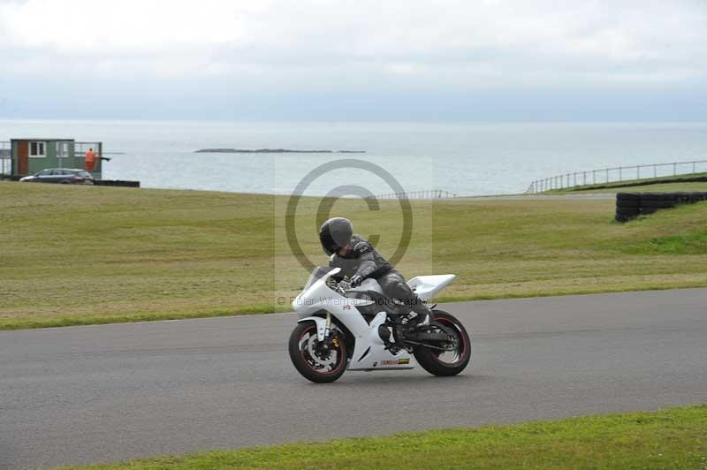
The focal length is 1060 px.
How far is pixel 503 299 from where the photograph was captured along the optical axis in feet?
60.2

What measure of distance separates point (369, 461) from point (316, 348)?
3310 mm

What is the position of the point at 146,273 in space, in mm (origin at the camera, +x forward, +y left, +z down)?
(26391, 5160, 957)

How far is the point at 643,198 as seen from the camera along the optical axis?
34.5 m

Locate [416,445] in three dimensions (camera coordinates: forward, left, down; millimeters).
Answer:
(7852, -468, 1561)

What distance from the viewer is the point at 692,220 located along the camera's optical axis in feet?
104

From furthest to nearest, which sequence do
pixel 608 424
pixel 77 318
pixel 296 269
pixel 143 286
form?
pixel 296 269 > pixel 143 286 > pixel 77 318 > pixel 608 424

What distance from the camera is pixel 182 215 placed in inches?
1630

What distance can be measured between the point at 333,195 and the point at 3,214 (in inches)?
682

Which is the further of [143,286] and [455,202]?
[455,202]

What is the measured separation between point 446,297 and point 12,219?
2442cm

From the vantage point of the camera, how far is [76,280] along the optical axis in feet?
79.3

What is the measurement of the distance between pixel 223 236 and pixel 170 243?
2.50 m

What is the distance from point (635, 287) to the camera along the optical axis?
1986 centimetres

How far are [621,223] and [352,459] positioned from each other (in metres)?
28.6

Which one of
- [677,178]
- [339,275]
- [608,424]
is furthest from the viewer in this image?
[677,178]

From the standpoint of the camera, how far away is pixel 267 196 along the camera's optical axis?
48.5 m

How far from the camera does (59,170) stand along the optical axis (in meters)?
69.6

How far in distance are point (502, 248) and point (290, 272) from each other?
7462 millimetres

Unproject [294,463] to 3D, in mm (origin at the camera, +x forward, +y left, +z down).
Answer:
(7297, 405, 1573)

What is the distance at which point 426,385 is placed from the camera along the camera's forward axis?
1064 cm

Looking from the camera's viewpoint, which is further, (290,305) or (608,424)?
(290,305)

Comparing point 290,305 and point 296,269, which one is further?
point 296,269
